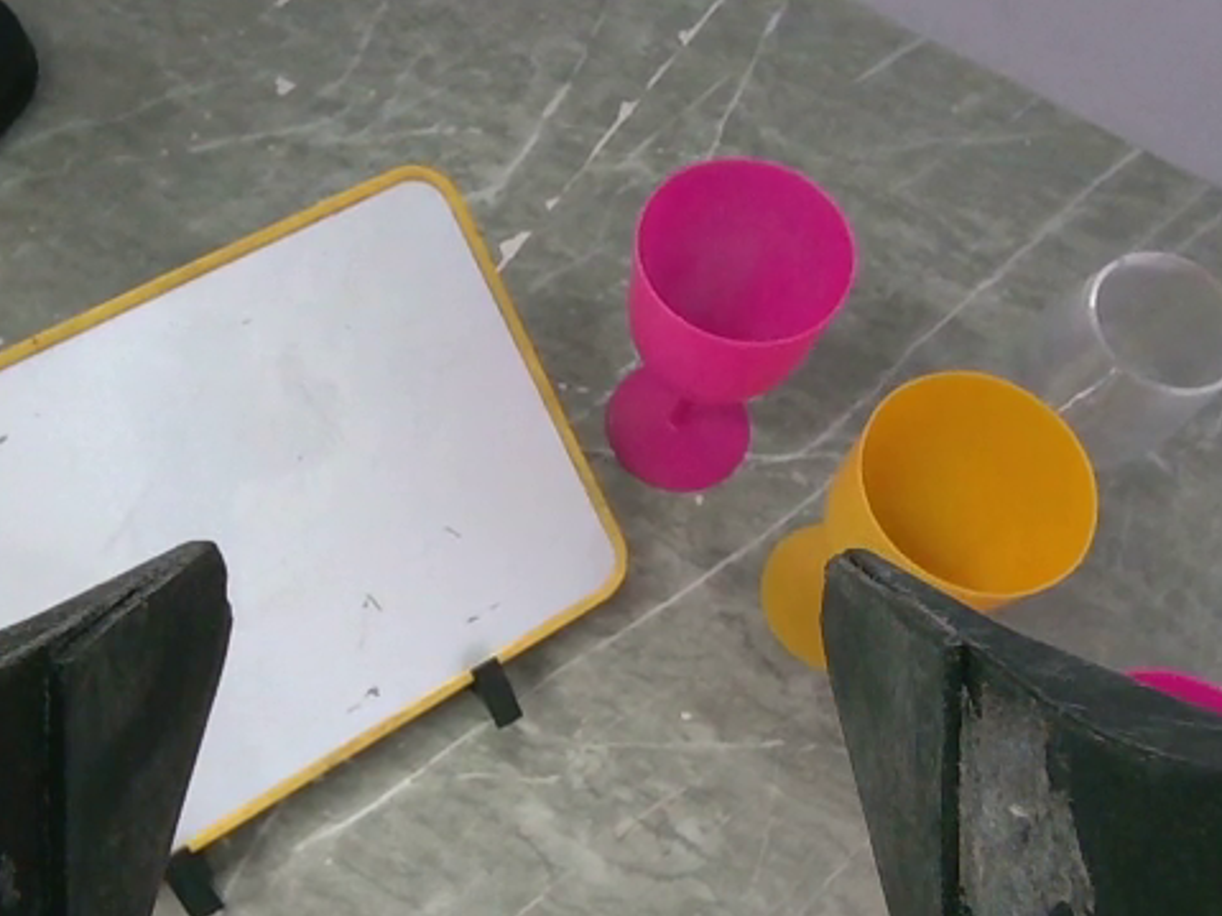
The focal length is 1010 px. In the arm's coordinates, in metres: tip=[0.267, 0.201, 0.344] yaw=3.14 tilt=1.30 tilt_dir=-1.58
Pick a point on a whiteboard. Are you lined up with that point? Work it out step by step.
Whiteboard: at (325, 401)
Where the gripper would land, going straight down: (531, 779)
Gap right in the picture ~ -0.087 m
Gap up in the picture ~ 0.137 m
Picture right, in the arm's axes = (cos(yaw), sin(yaw)) = (cos(3.14), sin(3.14)) = (-1.000, 0.002)
Picture up, in the arm's axes = (-sin(yaw), cos(yaw)) = (-0.002, -1.000)
Move = gap right * picture right + gap up * picture up = -0.087 * (-1.000, 0.002) + 0.137 * (-0.002, -1.000) = (0.087, -0.137) m
New position = tip + move = (0.267, 0.201) + (0.087, -0.137) = (0.354, 0.064) m
Distance to move = sqrt(0.087**2 + (-0.137)**2) = 0.162 m
Lined up (within 0.02 m)? 0.162 >= 0.02, so no
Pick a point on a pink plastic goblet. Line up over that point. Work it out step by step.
Pink plastic goblet: at (743, 248)
Where the gripper would land, going straight down: (531, 779)
Gap right in the picture ~ 0.086 m
Gap up in the picture ~ 0.201 m
Picture right, in the arm's axes = (cos(yaw), sin(yaw)) = (cos(3.14), sin(3.14)) = (-1.000, 0.002)
Picture up, in the arm's axes = (-sin(yaw), cos(yaw)) = (-0.002, -1.000)
Move = gap right * picture right + gap up * picture up = 0.086 * (-1.000, 0.002) + 0.201 * (-0.002, -1.000) = (-0.086, -0.201) m
New position = tip + move = (0.267, 0.201) + (-0.086, -0.201) = (0.181, 0.000) m
Distance to move = sqrt((-0.086)**2 + (-0.201)**2) = 0.219 m
Lined up already (within 0.02 m)? 0.219 >= 0.02, so no
